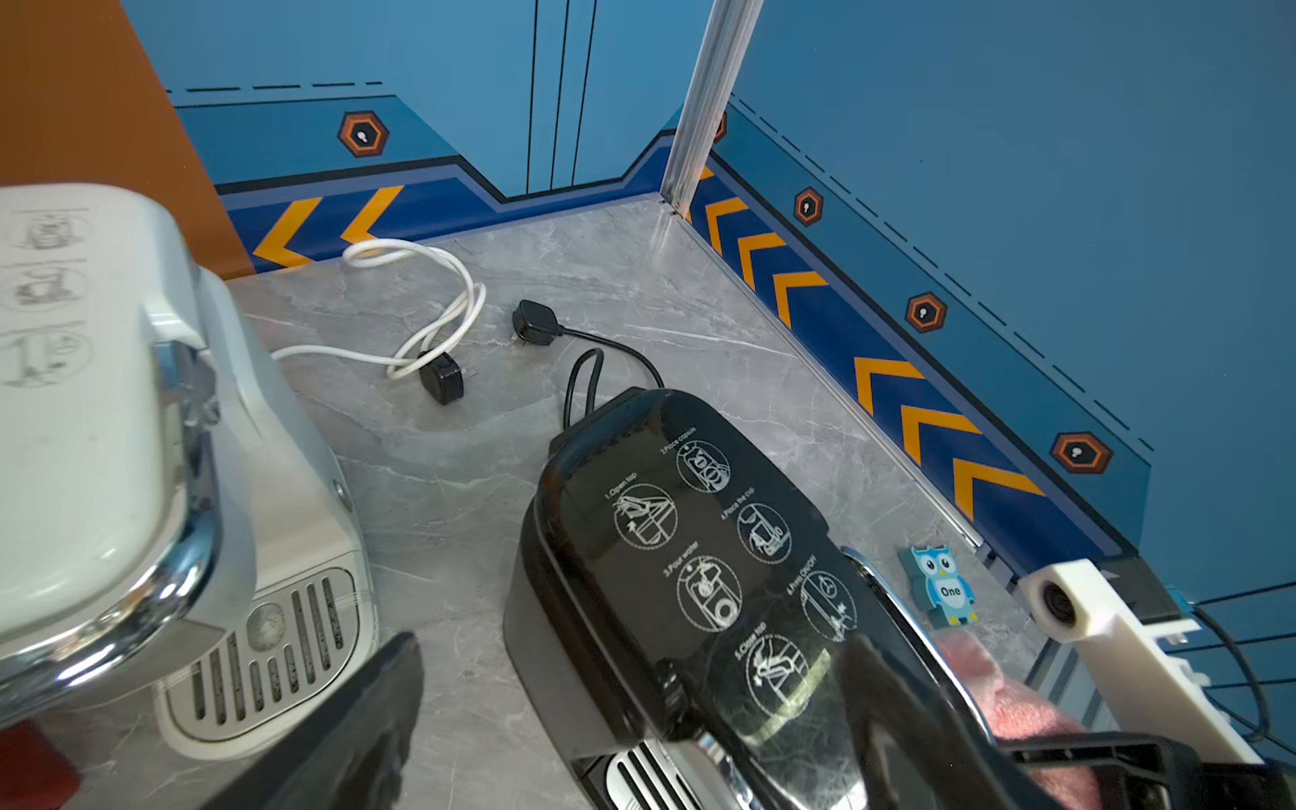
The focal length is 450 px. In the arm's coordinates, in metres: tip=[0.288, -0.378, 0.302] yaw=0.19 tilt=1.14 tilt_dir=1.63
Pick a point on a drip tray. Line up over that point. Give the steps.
Drip tray: at (272, 665)
Spot straight below the gripper: (526, 735)
Error right in the image ≈ -0.165 m
Error up in the image ≈ 0.032 m
Image right, in the arm's axes = (cos(yaw), sin(yaw)) = (cos(0.19), sin(0.19)) = (0.982, 0.189)
Image up, in the arm's axes = (-sin(yaw), cos(yaw)) = (-0.189, 0.982)
Move = error right × image right + error up × image up = -0.165 × (0.982, 0.189) + 0.032 × (-0.189, 0.982) = (-0.168, 0.000) m
Goal = tip + move = (0.288, -0.378) + (-0.168, 0.000) = (0.120, -0.378) m
Length of the move = √((-0.168)² + 0.000²) = 0.168 m
Lined up already (within 0.02 m)? 0.168 ≥ 0.02, so no
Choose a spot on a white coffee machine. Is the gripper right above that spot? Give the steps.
White coffee machine: at (186, 572)
Spot straight below the gripper: (526, 735)
Error right in the image ≈ -0.120 m
Error up in the image ≈ 0.026 m
Image right, in the arm's axes = (cos(yaw), sin(yaw)) = (cos(0.19), sin(0.19)) = (0.982, 0.189)
Image up, in the arm's axes = (-sin(yaw), cos(yaw)) = (-0.189, 0.982)
Move = error right × image right + error up × image up = -0.120 × (0.982, 0.189) + 0.026 × (-0.189, 0.982) = (-0.123, 0.003) m
Goal = tip + move = (0.288, -0.378) + (-0.123, 0.003) = (0.165, -0.375) m
Length of the move = √((-0.123)² + 0.003²) = 0.123 m
Lined up (within 0.02 m)? 0.123 ≥ 0.02, so no
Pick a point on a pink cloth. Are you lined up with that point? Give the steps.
Pink cloth: at (1019, 713)
Spot straight below the gripper: (526, 735)
Error right in the image ≈ 0.202 m
Error up in the image ≈ 0.000 m
Image right, in the arm's axes = (cos(yaw), sin(yaw)) = (cos(0.19), sin(0.19)) = (0.982, 0.189)
Image up, in the arm's axes = (-sin(yaw), cos(yaw)) = (-0.189, 0.982)
Move = error right × image right + error up × image up = 0.202 × (0.982, 0.189) + 0.000 × (-0.189, 0.982) = (0.198, 0.038) m
Goal = tip + move = (0.288, -0.378) + (0.198, 0.038) = (0.486, -0.340) m
Length of the move = √(0.198² + 0.038²) = 0.202 m
Lined up (within 0.02 m)? 0.202 ≥ 0.02, so no
